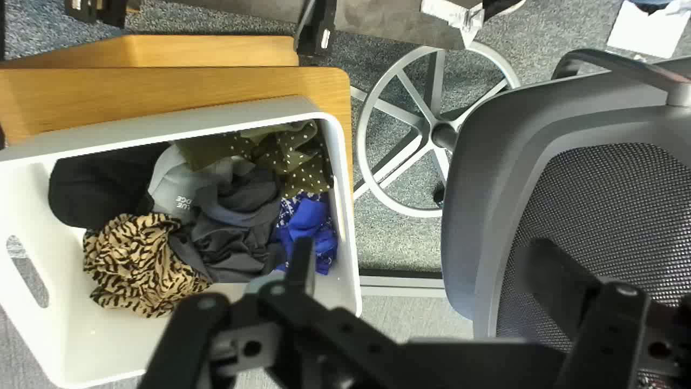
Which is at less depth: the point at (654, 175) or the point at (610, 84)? point at (654, 175)
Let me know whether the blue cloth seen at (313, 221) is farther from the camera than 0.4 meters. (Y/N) Y
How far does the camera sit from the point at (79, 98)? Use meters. 0.496
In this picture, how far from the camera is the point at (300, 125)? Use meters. 0.442
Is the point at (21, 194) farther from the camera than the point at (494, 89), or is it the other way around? point at (494, 89)
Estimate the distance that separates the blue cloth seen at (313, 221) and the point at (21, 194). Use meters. 0.345
